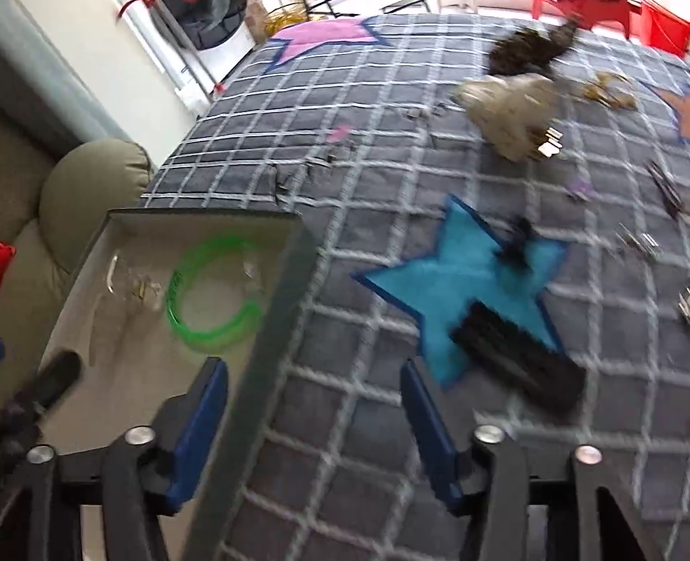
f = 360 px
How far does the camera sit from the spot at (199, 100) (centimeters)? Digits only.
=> 117.8
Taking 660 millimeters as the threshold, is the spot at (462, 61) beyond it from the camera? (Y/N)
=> N.
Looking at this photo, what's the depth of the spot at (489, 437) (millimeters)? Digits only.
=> 76
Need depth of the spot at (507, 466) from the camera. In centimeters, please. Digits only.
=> 6.6
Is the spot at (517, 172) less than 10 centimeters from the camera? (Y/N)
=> N.
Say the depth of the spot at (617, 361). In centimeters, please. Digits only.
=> 15.4
